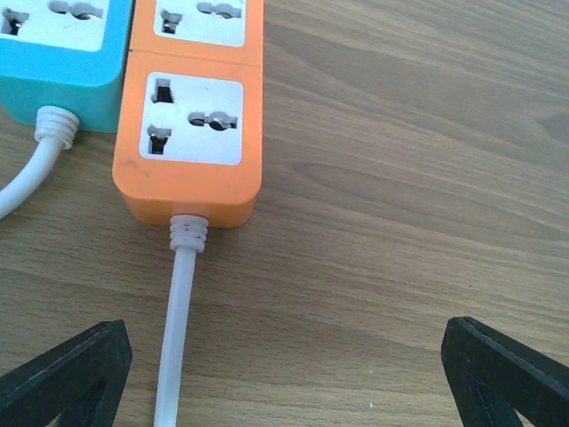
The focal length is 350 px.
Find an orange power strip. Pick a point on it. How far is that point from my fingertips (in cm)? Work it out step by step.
Where the fingertips would meet: pixel (285, 342), depth ~ 9.5 cm
Orange power strip: pixel (188, 150), depth ~ 11.8 cm
Ahead = object depth - fingertip depth = 11.8 - 9.5 = 2.3 cm
Right of the fingertips ~ -3.3 cm
Down from the fingertips ~ -5.7 cm
Straight-line distance = sqrt(ahead**2 + right**2 + down**2) = sqrt(2.3**2 + (-3.3)**2 + (-5.7)**2) = 7.0 cm
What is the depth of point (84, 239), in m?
0.131
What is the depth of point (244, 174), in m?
0.120
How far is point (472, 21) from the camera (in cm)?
21.6
